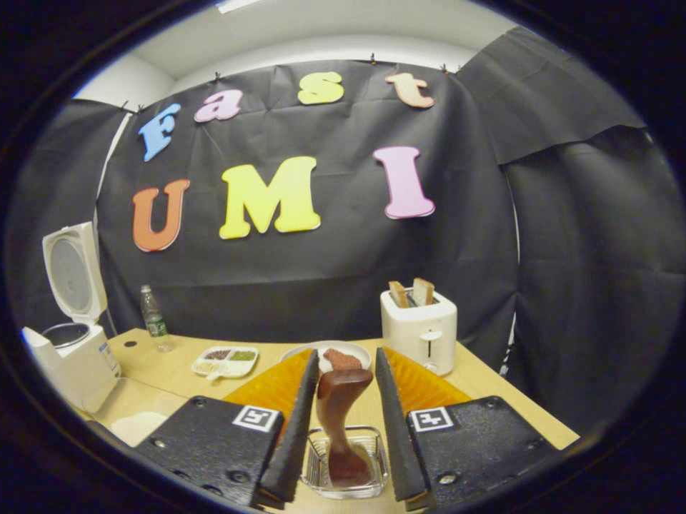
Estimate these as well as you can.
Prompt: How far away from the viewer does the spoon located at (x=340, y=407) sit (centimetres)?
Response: 11.4 cm

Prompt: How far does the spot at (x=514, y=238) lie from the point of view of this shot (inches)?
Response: 27.3 in

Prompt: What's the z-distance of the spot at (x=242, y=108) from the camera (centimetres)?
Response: 71.7 cm

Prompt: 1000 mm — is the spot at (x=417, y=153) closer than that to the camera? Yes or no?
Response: yes

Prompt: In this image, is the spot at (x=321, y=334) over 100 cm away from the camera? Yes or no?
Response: no

